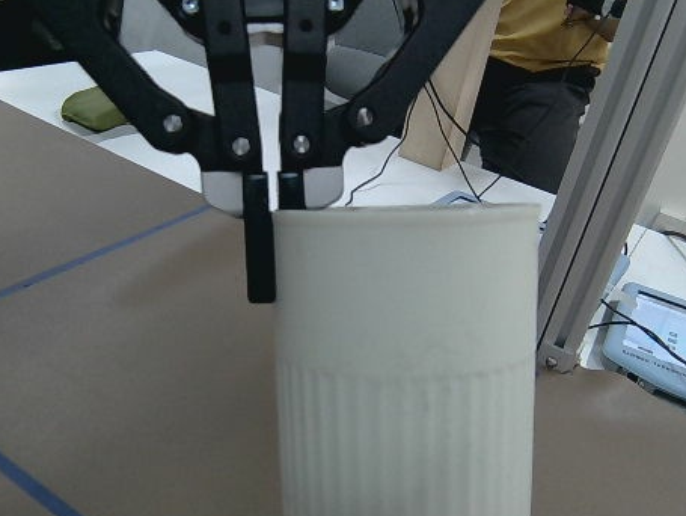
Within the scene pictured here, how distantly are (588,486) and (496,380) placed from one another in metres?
0.39

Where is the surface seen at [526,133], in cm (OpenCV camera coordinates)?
(39.1, -26.4, 150.1)

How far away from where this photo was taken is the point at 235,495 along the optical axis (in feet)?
1.47

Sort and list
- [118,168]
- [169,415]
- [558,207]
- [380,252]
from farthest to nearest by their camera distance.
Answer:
[118,168] → [558,207] → [169,415] → [380,252]

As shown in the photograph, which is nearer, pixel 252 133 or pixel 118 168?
pixel 252 133

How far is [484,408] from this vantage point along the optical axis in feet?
0.56

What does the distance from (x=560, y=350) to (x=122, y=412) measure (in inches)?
14.63

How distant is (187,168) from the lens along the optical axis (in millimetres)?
1131

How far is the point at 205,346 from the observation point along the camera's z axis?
0.58 metres

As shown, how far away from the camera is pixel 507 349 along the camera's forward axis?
17.3 centimetres

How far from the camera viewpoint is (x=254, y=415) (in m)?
0.51

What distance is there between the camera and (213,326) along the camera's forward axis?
1.969ft

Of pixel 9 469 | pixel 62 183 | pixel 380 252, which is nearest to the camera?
pixel 380 252

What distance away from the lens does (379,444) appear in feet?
0.56

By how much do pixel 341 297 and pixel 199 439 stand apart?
35.1 cm

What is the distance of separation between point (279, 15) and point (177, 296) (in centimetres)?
47.8

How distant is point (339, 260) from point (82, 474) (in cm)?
34.8

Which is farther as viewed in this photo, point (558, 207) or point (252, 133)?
point (558, 207)

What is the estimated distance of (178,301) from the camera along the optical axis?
0.62 metres

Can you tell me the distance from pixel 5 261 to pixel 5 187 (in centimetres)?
15.5

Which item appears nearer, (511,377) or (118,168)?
(511,377)

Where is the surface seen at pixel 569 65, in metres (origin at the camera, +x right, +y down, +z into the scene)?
(0.514, -0.437, 1.609)

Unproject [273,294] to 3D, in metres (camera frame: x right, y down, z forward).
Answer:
(-0.019, 0.010, 0.190)
